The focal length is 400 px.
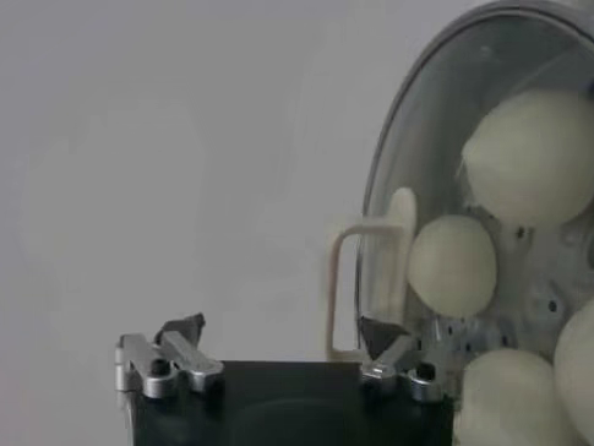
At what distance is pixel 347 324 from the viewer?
54.2 cm

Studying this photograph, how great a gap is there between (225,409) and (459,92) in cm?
23.4

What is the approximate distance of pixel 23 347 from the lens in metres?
0.492

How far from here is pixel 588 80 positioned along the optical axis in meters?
0.222

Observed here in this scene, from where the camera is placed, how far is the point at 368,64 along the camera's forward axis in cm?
51.6

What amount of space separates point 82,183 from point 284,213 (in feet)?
0.844

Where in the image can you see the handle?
(402, 244)

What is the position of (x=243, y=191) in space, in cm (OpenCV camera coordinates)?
(-6.9, -3.9, 50.9)

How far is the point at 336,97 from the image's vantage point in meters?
0.514

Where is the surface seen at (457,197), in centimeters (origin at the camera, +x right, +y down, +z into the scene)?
(12.1, -1.9, 31.4)

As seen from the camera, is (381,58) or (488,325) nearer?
(488,325)

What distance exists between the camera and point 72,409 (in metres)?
0.507

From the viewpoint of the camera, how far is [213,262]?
1.679ft

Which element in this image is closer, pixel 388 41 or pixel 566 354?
pixel 566 354

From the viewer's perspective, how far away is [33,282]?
0.487 metres

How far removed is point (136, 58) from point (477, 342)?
1.550 ft

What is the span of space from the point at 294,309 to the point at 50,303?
12.39 inches

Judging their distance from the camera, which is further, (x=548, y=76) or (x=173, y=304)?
(x=173, y=304)
